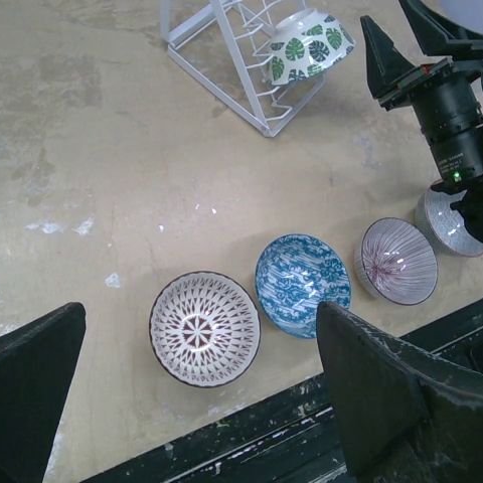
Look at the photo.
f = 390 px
The green-and-white bowl seen at (309, 42) measures 96mm across.
The green-and-white bowl seen at (309, 42) lies at roughly 457mm from the camera.
